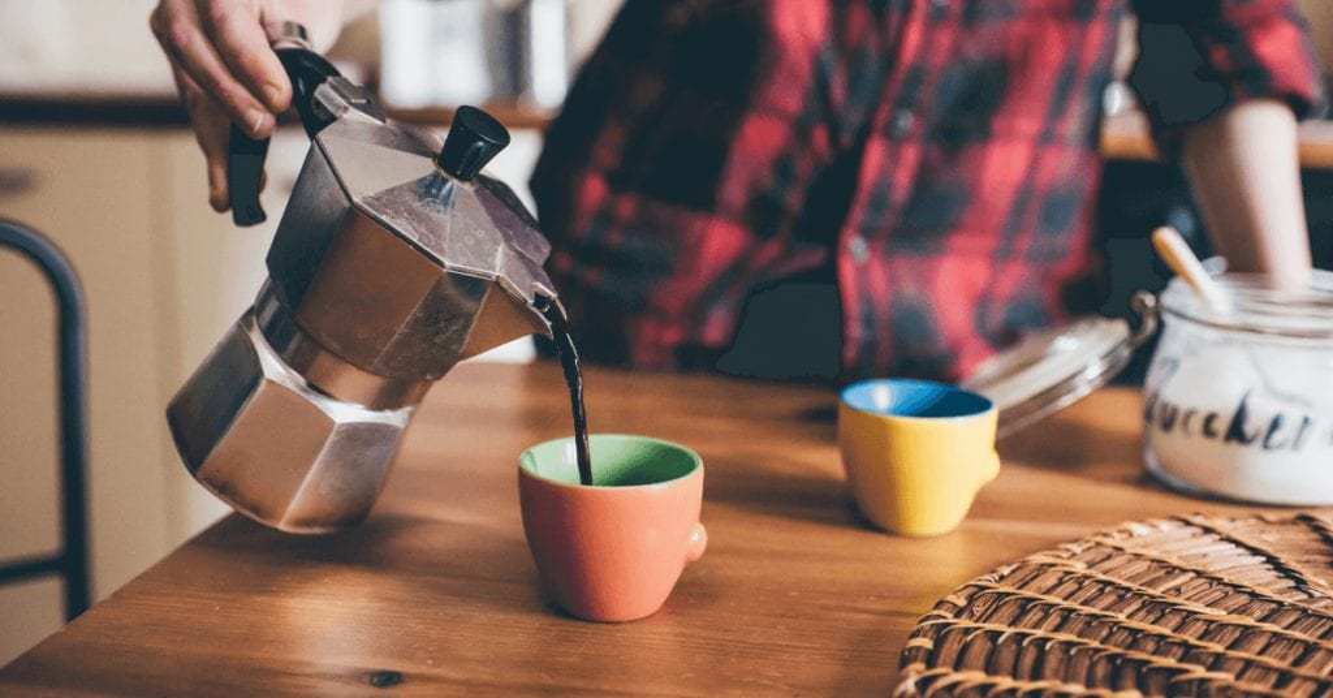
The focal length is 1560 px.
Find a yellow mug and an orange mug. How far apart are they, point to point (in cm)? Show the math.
Yellow mug: at (917, 451), depth ≈ 63.5 cm
Orange mug: at (612, 522), depth ≈ 55.5 cm
Difference across the image ≈ 12.3 cm
Depth difference = 63.5 - 55.5 = 8.0 cm
Total distance = √(difference across the image² + depth difference²) = √(12.3² + 8.0²) = 14.7 cm
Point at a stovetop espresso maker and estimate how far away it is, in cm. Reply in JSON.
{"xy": [354, 302], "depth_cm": 56.8}
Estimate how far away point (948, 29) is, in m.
0.908
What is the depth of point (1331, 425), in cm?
66.8
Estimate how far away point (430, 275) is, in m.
0.552
